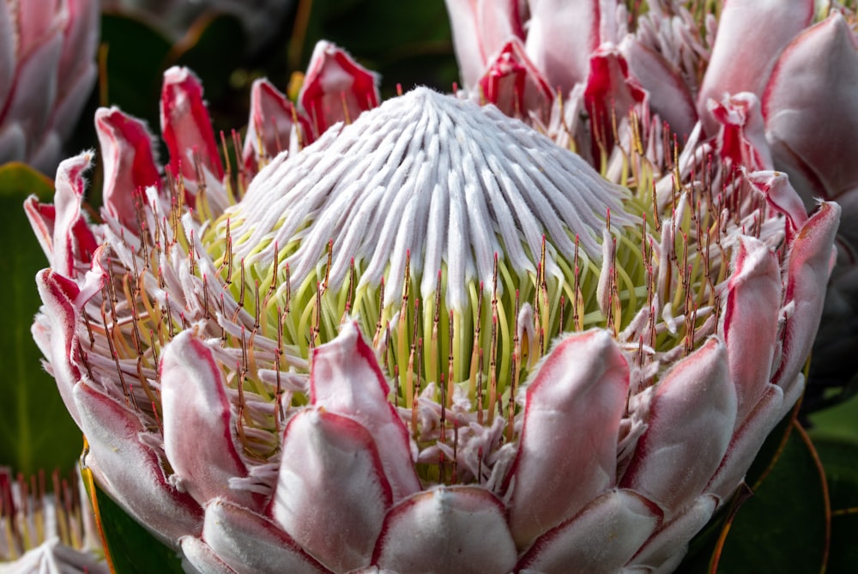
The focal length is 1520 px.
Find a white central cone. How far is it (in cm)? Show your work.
Location: (424, 201)
Edge pixels: (232, 211), (623, 190)
Size in pixels = sqrt((623 - 232)^2 + (211 - 190)^2) = 392 px
Real size ≈ 7.4 cm
Depth = focal length * real size / size in pixels = 1520 * 7.4 / 392 = 28.7 cm
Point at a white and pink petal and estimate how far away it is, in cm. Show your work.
Location: (568, 433)
Edge pixels: (527, 545), (601, 330)
Size in pixels = sqrt((601 - 527)^2 + (545 - 330)^2) = 227 px
Real size ≈ 3.7 cm
Depth = focal length * real size / size in pixels = 1520 * 3.7 / 227 = 24.8 cm
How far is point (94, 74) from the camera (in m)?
0.399
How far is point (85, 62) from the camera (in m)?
0.397
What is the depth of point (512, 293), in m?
0.277
